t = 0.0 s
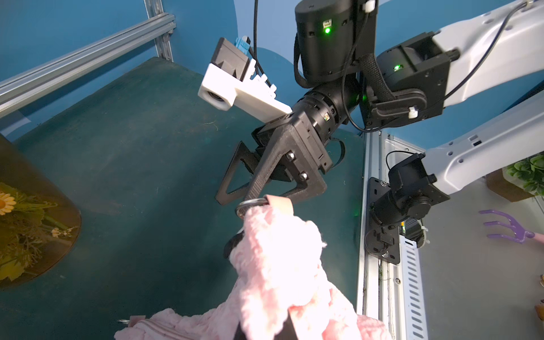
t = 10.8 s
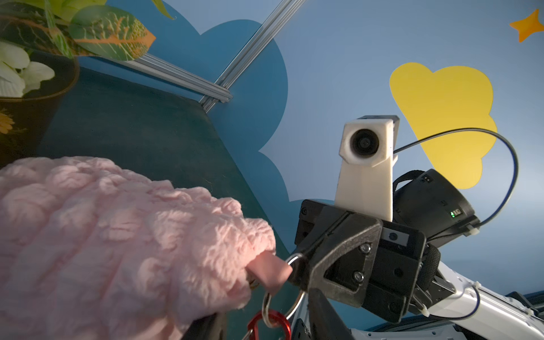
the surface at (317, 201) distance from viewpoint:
18.3 cm
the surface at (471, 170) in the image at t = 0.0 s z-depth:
27.1 cm
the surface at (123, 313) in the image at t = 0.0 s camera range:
26.6 cm
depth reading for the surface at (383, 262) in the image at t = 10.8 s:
15.5 cm
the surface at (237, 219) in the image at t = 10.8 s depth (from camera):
10.9 cm
